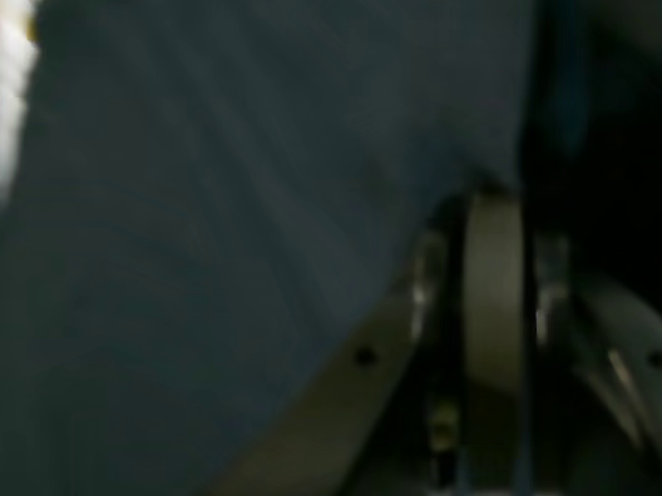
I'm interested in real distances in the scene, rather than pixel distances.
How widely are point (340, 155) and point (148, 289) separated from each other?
16.2cm

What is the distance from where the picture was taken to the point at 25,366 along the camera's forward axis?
0.53 m

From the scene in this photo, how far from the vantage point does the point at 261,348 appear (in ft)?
0.97

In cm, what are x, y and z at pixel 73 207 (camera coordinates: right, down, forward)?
(-13.6, -2.1, 43.2)

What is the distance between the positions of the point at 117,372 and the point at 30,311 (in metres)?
0.12

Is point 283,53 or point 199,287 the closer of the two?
point 283,53

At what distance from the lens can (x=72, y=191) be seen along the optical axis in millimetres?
428

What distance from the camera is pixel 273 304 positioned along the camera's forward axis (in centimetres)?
28.4

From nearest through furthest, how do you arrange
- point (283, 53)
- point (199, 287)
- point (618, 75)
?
point (618, 75), point (283, 53), point (199, 287)

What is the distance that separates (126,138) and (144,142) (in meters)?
0.02

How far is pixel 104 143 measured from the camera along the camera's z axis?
386 millimetres

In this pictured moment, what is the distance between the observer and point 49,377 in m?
0.50

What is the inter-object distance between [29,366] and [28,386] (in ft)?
0.05

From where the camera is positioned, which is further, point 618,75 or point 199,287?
point 199,287

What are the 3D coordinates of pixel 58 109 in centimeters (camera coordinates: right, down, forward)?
(-14.0, -7.3, 42.8)

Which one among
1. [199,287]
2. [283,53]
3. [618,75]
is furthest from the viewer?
[199,287]

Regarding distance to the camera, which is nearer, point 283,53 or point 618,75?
point 618,75

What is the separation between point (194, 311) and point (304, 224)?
96 millimetres

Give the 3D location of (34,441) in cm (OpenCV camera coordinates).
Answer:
(-20.1, 13.8, 53.9)

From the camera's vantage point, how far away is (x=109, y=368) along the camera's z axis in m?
0.43

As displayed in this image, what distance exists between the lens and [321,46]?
24.7 cm

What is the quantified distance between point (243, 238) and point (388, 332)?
8.30 inches

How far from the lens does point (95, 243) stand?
0.41 m
